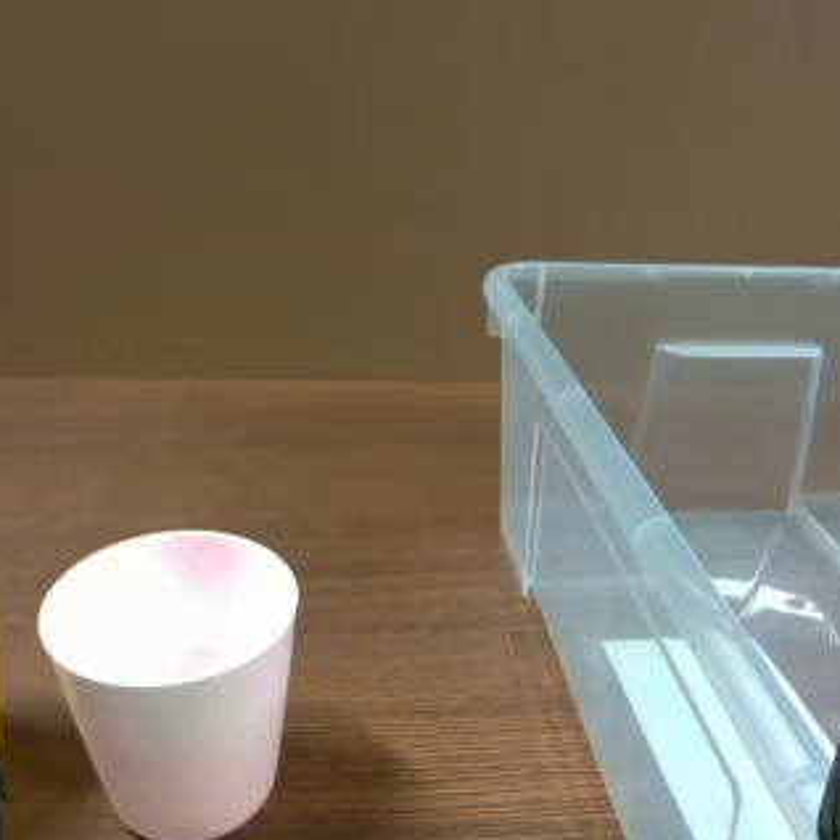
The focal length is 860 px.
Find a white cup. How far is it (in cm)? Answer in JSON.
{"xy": [170, 611], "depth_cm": 30.2}
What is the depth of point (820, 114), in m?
0.56
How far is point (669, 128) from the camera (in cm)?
55.4
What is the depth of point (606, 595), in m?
0.28
